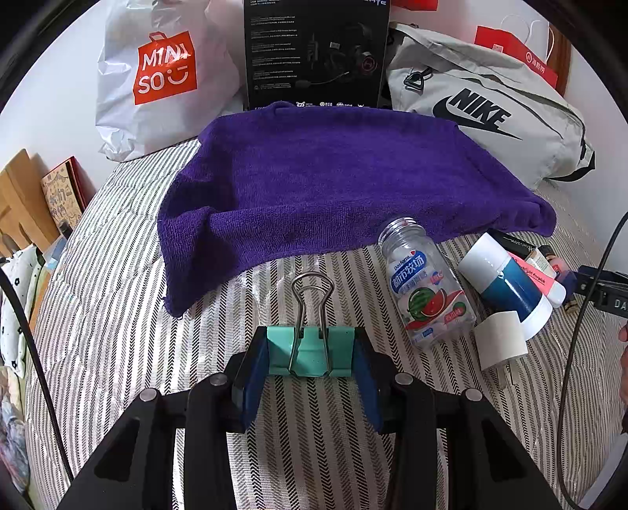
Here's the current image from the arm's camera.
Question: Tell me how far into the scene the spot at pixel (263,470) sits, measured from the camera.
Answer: 8.4 centimetres.

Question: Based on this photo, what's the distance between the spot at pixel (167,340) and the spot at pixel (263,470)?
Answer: 9.1 centimetres.

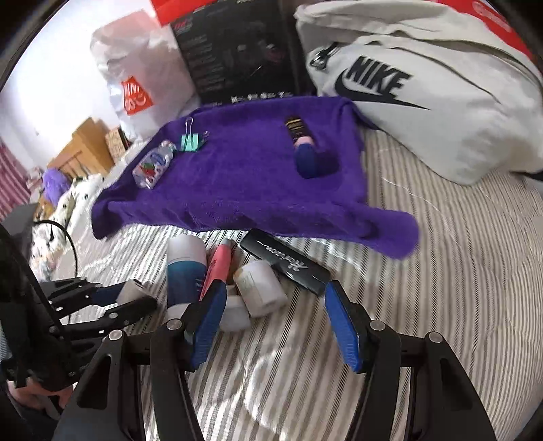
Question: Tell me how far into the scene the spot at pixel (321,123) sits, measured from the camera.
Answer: 25.3 centimetres.

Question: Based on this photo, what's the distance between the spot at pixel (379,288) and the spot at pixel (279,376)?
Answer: 9.7 centimetres.

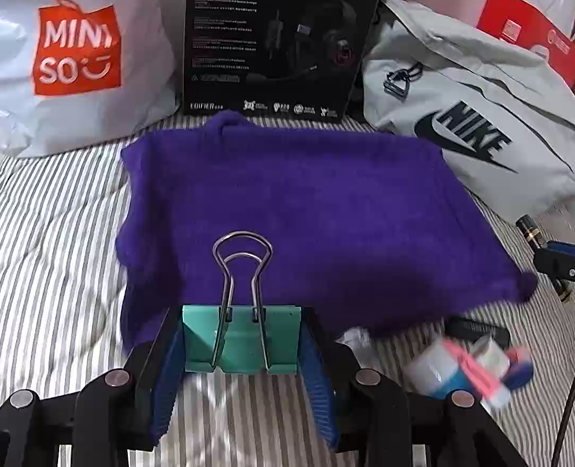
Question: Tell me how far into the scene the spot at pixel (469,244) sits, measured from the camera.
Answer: 31.5 centimetres.

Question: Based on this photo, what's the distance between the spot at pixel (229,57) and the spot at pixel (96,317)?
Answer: 29.5 centimetres.

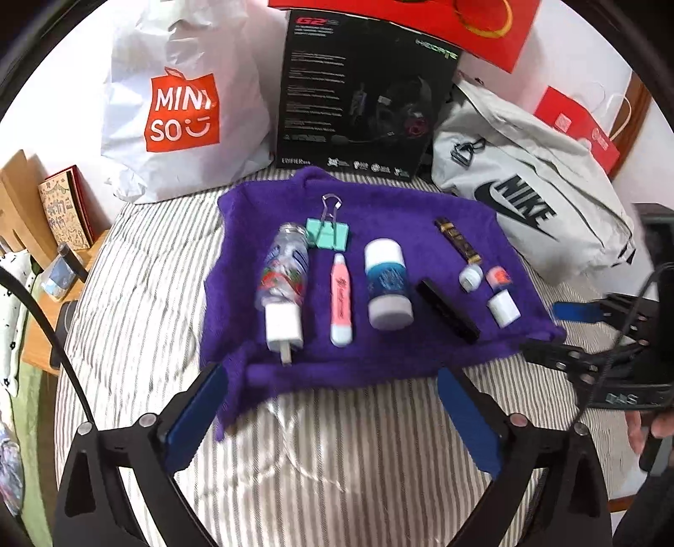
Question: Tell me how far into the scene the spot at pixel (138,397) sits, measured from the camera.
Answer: 15.8 centimetres.

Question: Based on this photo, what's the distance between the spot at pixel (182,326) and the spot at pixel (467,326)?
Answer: 26.0 centimetres.

